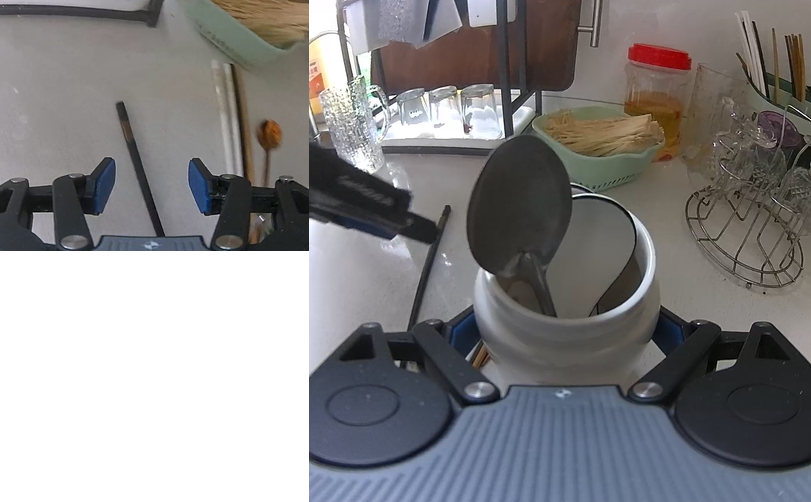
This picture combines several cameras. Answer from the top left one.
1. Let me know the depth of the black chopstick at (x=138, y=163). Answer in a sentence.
It's roughly 21.8 centimeters from the lens.
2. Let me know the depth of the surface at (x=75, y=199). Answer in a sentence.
It's roughly 8.6 centimeters from the lens.
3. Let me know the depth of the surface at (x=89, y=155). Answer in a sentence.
It's roughly 21.3 centimeters from the lens.
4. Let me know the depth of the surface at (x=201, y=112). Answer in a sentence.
It's roughly 26.1 centimeters from the lens.
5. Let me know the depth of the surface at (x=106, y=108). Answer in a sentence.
It's roughly 23.8 centimeters from the lens.
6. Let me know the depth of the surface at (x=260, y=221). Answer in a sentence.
It's roughly 21.4 centimeters from the lens.
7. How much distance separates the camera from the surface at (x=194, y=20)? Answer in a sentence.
It's 33.1 centimeters away.
